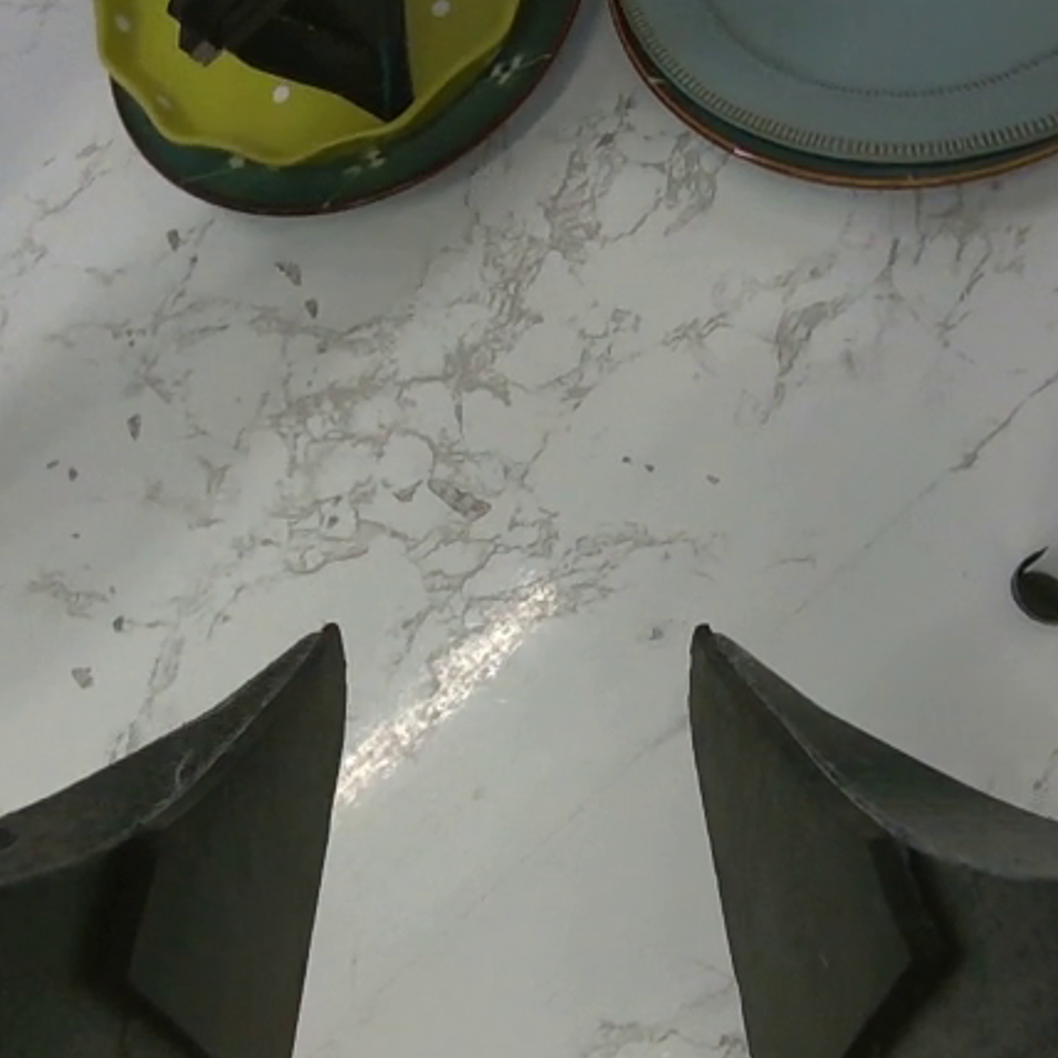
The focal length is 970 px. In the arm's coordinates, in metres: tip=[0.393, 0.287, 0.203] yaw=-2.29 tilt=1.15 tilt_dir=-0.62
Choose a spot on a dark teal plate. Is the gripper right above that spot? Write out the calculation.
Dark teal plate: pixel (305, 189)
Going straight down, the gripper lands at: (646, 732)
Gap right in the image ≈ -0.122 m
Gap up in the image ≈ 0.209 m
Image right, in the arm's axes = (cos(yaw), sin(yaw)) = (cos(-2.29), sin(-2.29)) = (-0.659, -0.752)
Image up, in the arm's axes = (-sin(yaw), cos(yaw)) = (0.752, -0.659)
Move = gap right × image right + gap up × image up = -0.122 × (-0.659, -0.752) + 0.209 × (0.752, -0.659) = (0.238, -0.046) m
New position = tip + move = (0.393, 0.287) + (0.238, -0.046) = (0.631, 0.241) m
Distance to move = √(0.238² + (-0.046)²) = 0.242 m
Lined up (within 0.02 m)? 0.242 ≥ 0.02, so no
